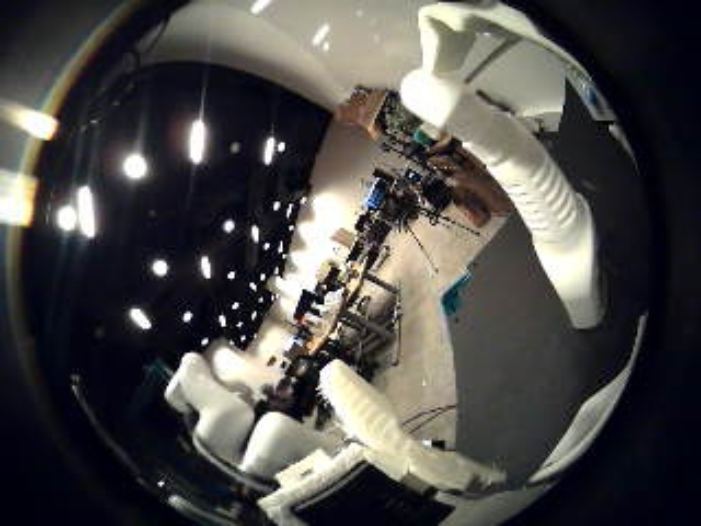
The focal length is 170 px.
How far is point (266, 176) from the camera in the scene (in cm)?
404.7

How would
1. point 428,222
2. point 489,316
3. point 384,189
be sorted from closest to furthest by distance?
1. point 489,316
2. point 428,222
3. point 384,189

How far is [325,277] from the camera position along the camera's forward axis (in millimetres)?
6313

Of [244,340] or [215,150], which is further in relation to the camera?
[244,340]

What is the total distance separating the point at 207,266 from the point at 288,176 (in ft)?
11.875

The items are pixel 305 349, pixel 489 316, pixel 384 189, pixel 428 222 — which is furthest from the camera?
pixel 384 189

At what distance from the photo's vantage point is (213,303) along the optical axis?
4237 millimetres

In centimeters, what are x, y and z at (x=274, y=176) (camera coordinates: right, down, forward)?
(-219.6, -250.4, 434.7)

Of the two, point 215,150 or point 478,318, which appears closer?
point 478,318

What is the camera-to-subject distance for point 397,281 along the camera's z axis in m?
2.841

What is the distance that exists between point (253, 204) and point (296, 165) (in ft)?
6.746

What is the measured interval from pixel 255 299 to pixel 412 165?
25.550 feet

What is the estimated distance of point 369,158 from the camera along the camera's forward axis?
192.69 inches

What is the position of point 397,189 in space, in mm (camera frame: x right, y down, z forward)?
(1310, -1927, 4187)

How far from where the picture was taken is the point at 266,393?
217.7 cm

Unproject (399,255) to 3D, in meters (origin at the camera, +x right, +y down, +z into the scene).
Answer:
(1.072, -0.117, 3.432)

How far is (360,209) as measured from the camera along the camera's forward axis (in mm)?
5683

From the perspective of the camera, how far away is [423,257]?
2320mm

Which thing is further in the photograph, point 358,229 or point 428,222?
point 358,229

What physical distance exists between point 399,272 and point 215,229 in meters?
4.302

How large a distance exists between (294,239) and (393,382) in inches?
261.45

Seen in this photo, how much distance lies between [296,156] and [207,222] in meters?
3.385

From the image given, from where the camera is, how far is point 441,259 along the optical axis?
184.7 cm
